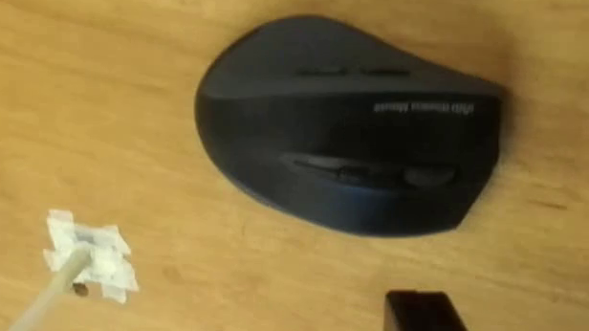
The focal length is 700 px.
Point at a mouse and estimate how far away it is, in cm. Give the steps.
Location: (349, 130)
Edge pixels: (205, 74), (485, 185)
Span in pixels = sqrt((485 - 205)^2 + (185 - 74)^2) = 301 px
True span ≈ 9.9 cm
Distance from the camera = focal length * true span / span in pixels = 700 * 9.9 / 301 = 23.0 cm
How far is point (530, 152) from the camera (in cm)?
23.3
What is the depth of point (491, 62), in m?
0.221
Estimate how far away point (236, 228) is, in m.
0.294
